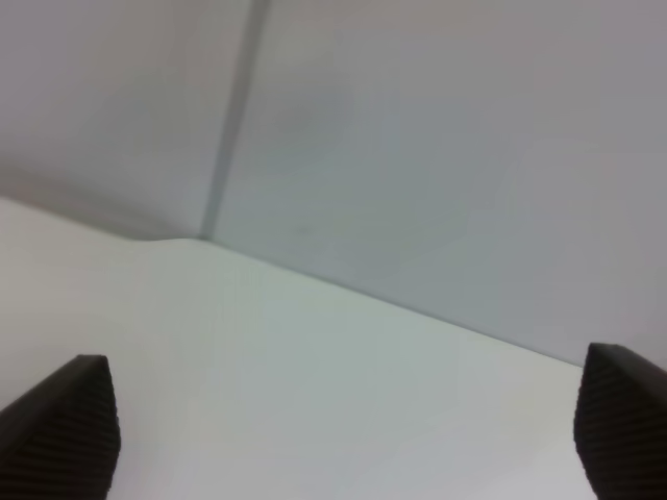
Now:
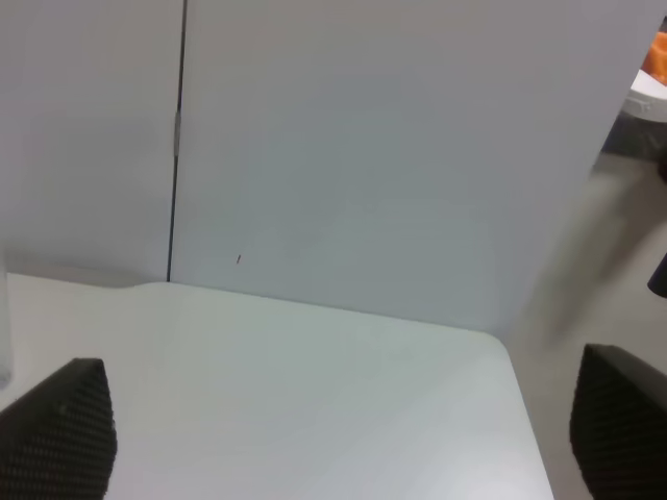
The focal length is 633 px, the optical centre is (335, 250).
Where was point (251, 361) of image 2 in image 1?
[269, 371]
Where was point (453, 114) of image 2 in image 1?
[646, 38]
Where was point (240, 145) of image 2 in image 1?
[286, 47]
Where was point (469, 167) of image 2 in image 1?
[645, 126]
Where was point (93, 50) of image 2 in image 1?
out of view
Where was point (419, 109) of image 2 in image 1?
[590, 23]
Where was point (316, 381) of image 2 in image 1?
[358, 415]
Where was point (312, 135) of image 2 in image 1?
[402, 46]
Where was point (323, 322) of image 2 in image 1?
[375, 312]
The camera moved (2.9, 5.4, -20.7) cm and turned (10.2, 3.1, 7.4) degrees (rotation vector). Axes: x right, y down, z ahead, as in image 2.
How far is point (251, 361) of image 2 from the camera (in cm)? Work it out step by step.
Match in image 1: (269, 371)
Lens distortion: small
With the camera's turn undone = (269, 371) rotated by (-10.2, -3.1, -7.4) degrees = (254, 505)
Shift in y = 505 - 361 = 144 px
Pixels from centre = 505 - 250 = 255 px
Depth = (focal length × move down - pixels from centre × move ahead) / shift = (633 × 5.4 - 255 × (-20.7)) / 144 = (3418.2 - (-5278.5)) / 144 = 8696.7 / 144 = 60.4 cm
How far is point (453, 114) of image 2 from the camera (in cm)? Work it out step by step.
Match in image 1: (646, 38)
Lens distortion: small
With the camera's turn undone = (646, 38) rotated by (-10.2, -3.1, -7.4) degrees = (571, 128)
Shift in x = 571 - 453 = 118 px
Pixels from centre = 571 - 335 = 236 px
Depth = (focal length × move right - pixels from centre × move ahead) / shift = (633 × 2.9 - 236 × (-20.7)) / 118 = (1835.7 - (-4885.2)) / 118 = 6720.9 / 118 = 57.0 cm
